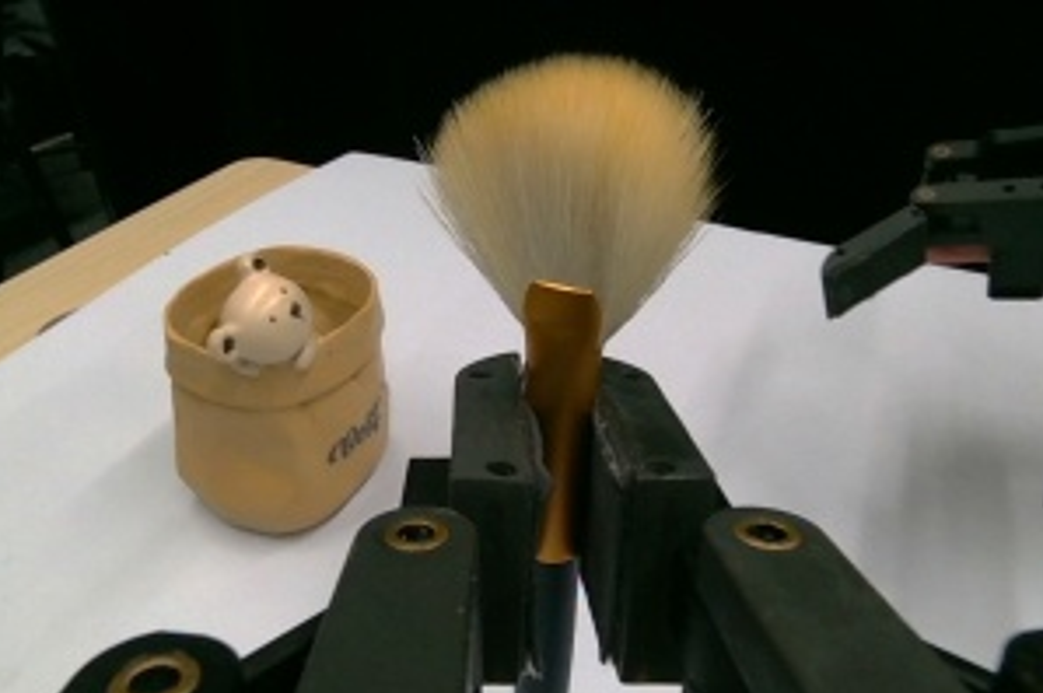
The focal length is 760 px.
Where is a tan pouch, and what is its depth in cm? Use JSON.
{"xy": [281, 428], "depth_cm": 25.2}
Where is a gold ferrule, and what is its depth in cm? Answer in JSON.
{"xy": [561, 306], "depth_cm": 9.5}
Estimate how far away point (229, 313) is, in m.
0.22
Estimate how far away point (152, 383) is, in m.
0.35
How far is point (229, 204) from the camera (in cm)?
54.6
